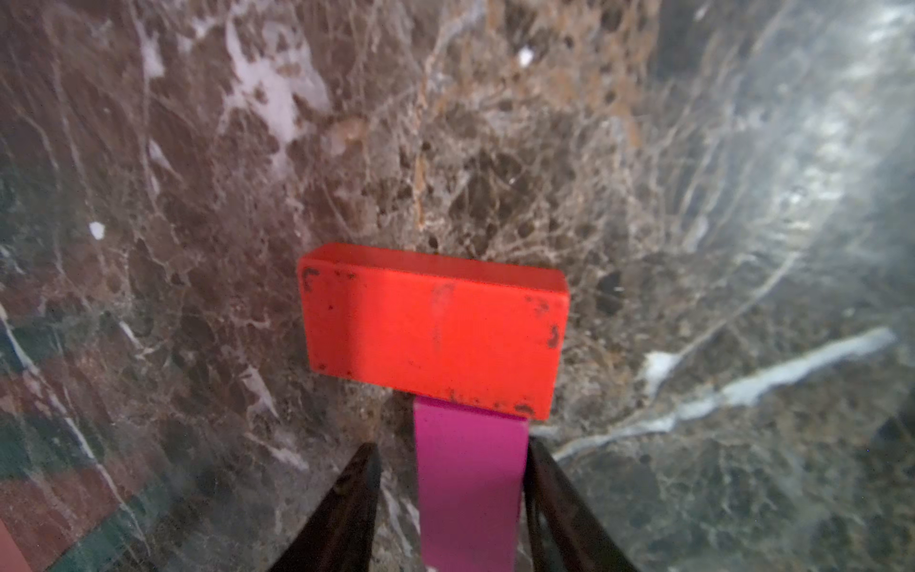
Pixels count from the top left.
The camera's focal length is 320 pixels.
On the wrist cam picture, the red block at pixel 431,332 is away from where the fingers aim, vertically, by 1.7 inches up.
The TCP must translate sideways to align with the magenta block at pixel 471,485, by 0.2 inches to the right.
